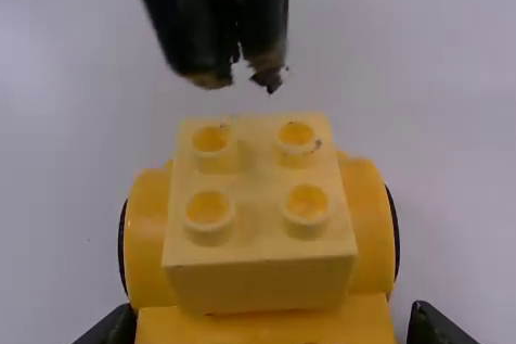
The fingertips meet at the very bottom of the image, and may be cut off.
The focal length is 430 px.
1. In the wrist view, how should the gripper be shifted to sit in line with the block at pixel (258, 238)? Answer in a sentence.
The alignment correction needed for the block at pixel (258, 238) in the gripper's frame is 0.1 inches to the left and 1.2 inches up.
